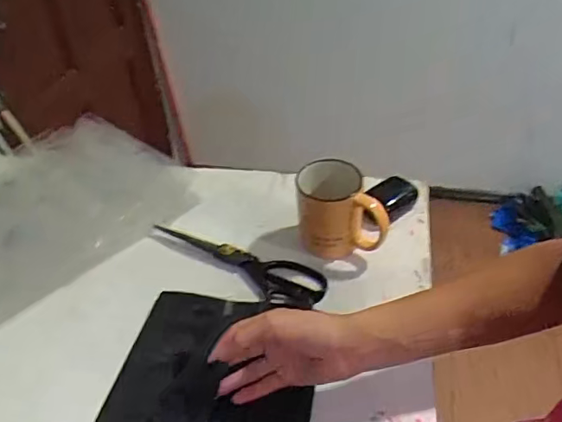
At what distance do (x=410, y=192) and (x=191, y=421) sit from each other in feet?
1.274

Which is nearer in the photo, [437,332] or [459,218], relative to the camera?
[437,332]

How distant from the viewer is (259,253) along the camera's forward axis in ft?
2.094

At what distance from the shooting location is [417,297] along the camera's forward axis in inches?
18.46

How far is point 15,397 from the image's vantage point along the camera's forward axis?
53.2 centimetres

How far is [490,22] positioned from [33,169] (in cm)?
100.3

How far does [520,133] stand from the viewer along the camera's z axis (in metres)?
1.549

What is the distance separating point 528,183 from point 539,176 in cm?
3.7

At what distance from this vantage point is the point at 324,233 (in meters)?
0.606

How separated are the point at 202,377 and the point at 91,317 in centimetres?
16.4

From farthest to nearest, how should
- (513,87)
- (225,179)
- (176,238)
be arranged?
(513,87) → (225,179) → (176,238)

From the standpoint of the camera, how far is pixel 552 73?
144.5cm

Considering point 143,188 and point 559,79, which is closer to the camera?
point 143,188

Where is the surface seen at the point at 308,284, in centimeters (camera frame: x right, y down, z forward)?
(3.1, 8.4, 60.5)

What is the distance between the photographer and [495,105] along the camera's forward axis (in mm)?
1445

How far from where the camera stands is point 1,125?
33.48 inches

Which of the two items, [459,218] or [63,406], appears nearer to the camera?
[63,406]

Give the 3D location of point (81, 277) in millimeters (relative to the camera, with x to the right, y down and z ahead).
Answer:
(-241, 80, 633)

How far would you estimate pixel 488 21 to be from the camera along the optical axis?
117.6 centimetres

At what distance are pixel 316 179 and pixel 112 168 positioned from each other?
31.7cm

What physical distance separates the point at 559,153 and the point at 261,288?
1.393 m

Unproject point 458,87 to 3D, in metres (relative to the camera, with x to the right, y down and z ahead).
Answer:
(0.422, -0.293, 1.247)

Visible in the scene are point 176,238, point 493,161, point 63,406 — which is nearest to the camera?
point 63,406
